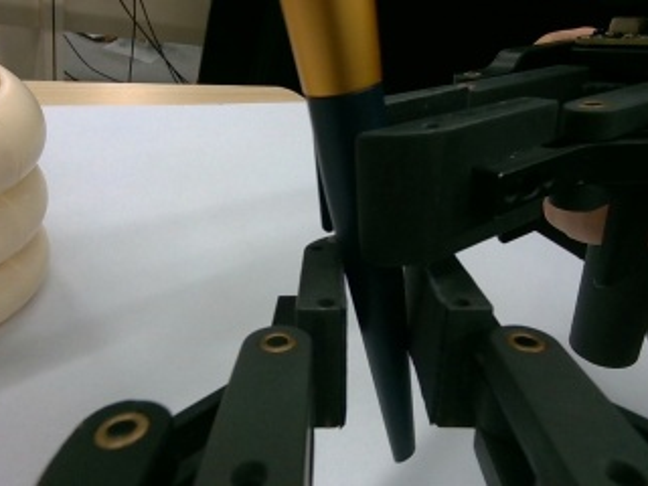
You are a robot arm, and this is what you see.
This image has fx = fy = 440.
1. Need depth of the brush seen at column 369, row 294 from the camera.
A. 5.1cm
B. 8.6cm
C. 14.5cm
B
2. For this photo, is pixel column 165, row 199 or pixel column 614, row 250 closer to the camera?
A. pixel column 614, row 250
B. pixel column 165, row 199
A
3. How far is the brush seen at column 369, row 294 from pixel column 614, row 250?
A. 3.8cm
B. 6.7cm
B
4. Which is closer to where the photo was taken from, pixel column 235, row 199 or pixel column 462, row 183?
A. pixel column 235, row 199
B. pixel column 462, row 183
B
